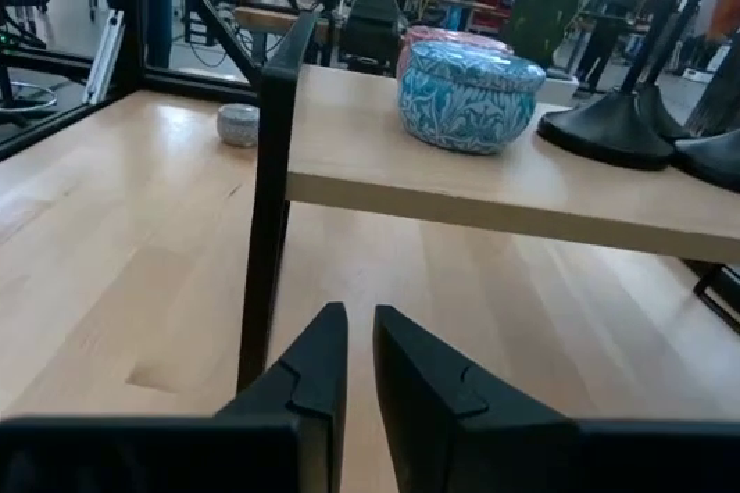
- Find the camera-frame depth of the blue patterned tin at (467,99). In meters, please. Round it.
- About 0.19 m.
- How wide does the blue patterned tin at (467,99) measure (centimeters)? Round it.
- About 6 cm.
